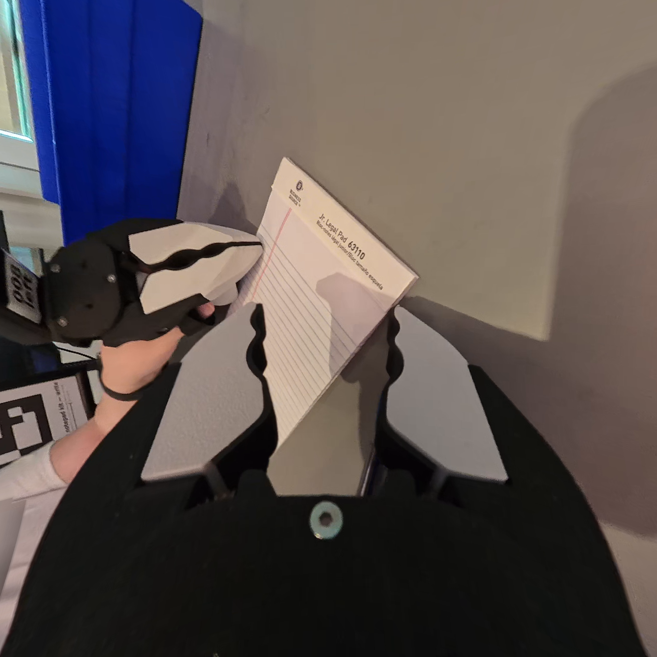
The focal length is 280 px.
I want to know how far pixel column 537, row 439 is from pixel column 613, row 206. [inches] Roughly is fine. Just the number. 3
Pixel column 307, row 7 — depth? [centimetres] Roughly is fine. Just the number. 16
